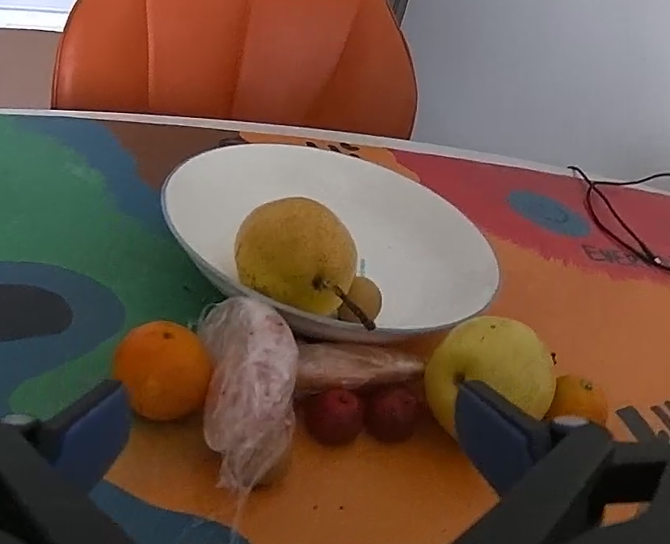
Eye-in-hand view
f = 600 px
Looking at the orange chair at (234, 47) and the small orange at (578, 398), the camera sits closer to the small orange.
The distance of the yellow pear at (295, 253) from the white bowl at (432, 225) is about 16.0 cm.
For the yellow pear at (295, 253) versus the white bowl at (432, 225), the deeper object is the white bowl.
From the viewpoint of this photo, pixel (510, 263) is 45.7 cm away.
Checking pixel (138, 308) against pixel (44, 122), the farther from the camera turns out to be pixel (44, 122).
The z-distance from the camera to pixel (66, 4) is 157.4 cm.
